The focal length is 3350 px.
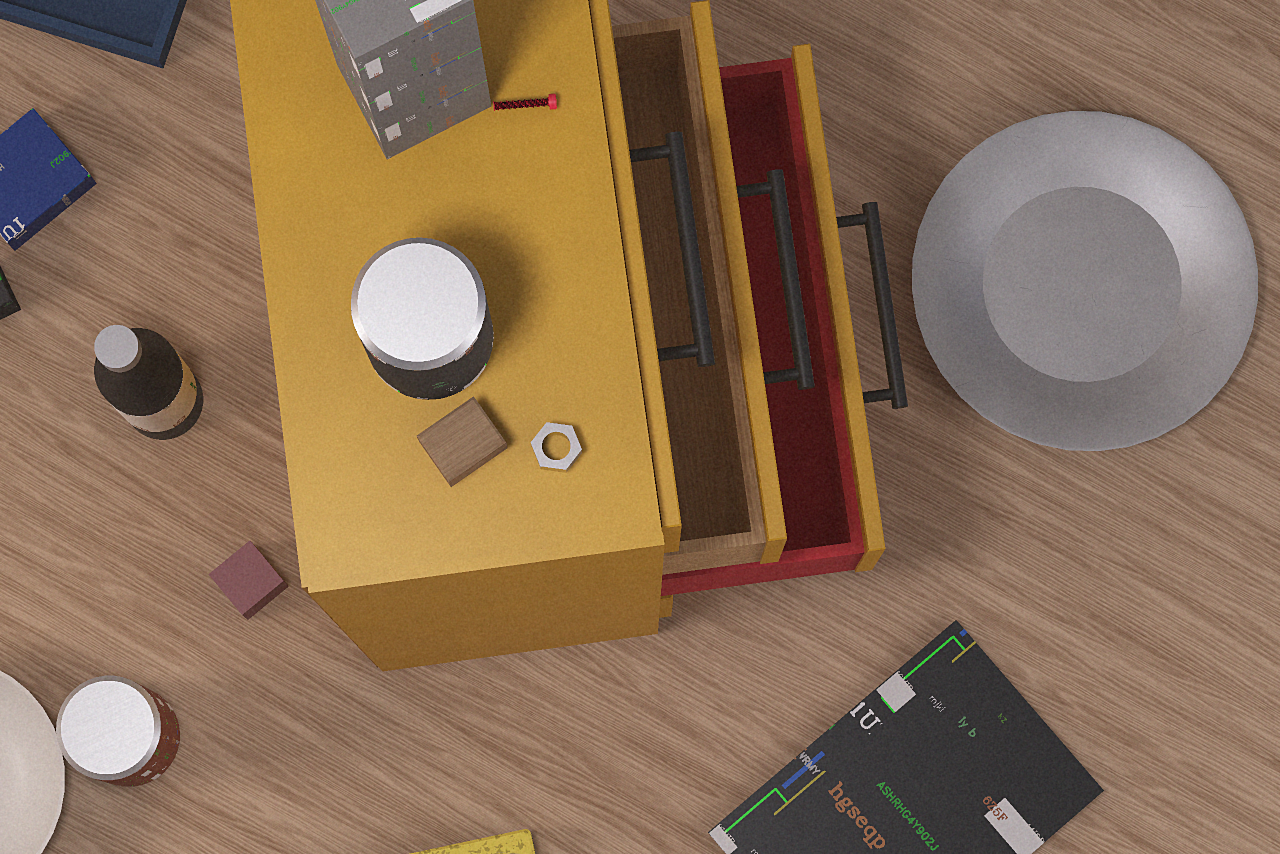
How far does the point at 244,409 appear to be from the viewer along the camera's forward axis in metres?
2.510

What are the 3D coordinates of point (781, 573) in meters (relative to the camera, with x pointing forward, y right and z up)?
(2.300, 0.097, -0.101)

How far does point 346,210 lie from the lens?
195.2 centimetres

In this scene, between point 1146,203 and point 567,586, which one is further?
point 1146,203

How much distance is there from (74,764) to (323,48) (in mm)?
643

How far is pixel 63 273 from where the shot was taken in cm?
252.5

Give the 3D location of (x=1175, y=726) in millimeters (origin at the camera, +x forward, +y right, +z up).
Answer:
(2475, 396, -221)

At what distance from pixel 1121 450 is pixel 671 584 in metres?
0.421

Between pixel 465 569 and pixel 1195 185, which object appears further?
pixel 1195 185

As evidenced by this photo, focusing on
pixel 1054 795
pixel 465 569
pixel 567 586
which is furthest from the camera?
pixel 1054 795

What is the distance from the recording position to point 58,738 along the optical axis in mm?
2366

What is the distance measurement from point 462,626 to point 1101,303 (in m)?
0.592

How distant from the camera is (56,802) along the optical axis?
242.4cm

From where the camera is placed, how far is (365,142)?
195.8cm

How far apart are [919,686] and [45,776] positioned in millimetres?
644

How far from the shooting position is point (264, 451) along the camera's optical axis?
2.505 meters

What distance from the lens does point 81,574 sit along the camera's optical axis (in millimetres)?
2491
